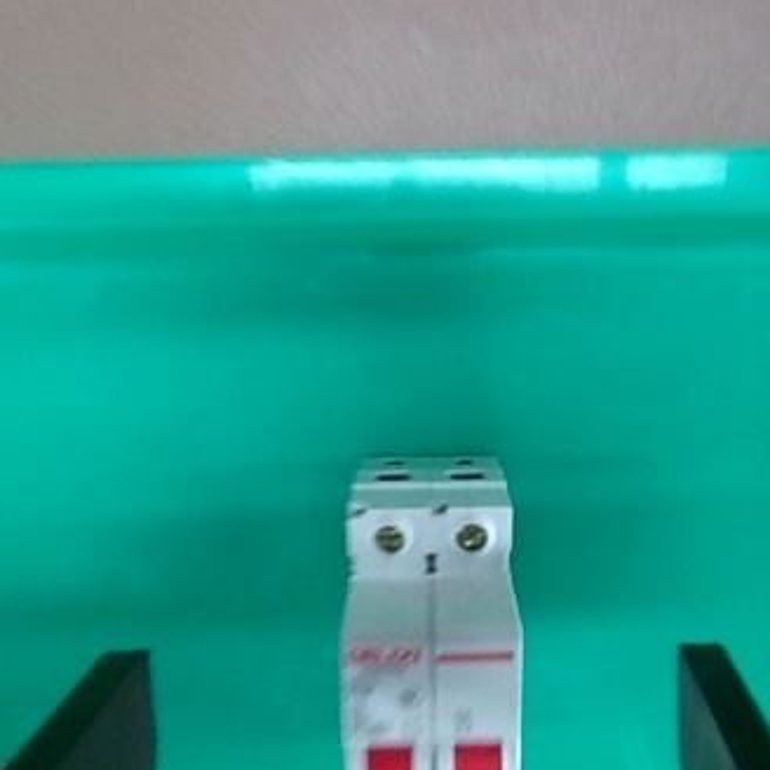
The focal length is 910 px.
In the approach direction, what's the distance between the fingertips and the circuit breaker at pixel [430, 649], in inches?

The circuit breaker at pixel [430, 649] lies ahead of the gripper tips, along the gripper axis, by 0.5 inches.

